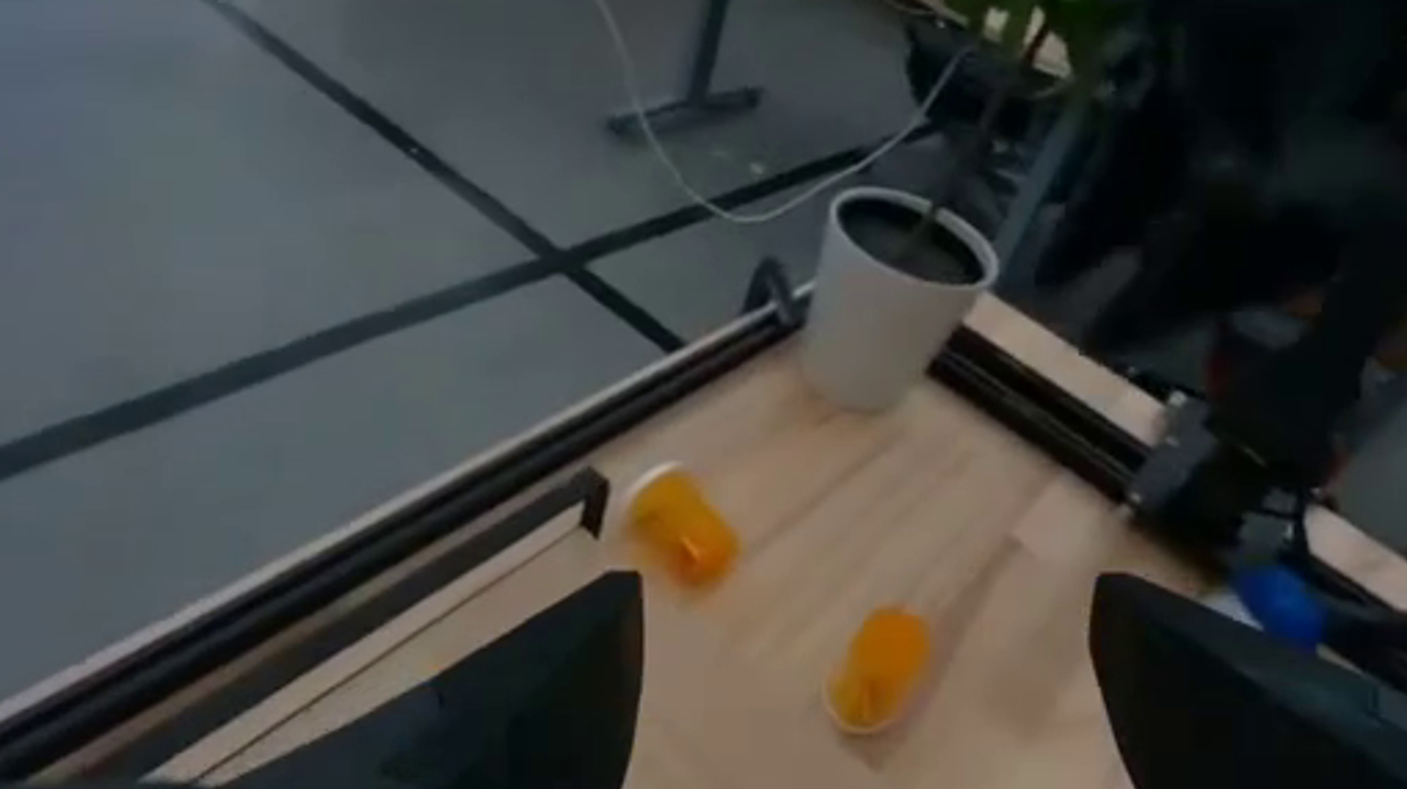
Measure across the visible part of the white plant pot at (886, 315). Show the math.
True span ≈ 11.6 cm
Edges: (821, 252), (941, 344)
Apparent span = √((941 − 821)² + (344 − 252)²) = 151 px
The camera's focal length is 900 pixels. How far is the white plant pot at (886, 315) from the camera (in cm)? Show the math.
Depth = focal length × true span / apparent span = 900 × 11.6 / 151 = 69.1 cm
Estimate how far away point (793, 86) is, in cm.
348.2
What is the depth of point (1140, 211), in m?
0.356
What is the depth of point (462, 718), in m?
0.067
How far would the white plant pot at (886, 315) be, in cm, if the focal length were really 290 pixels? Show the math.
Depth = focal length × true span / apparent span = 290 × 11.6 / 151 = 22.3 cm
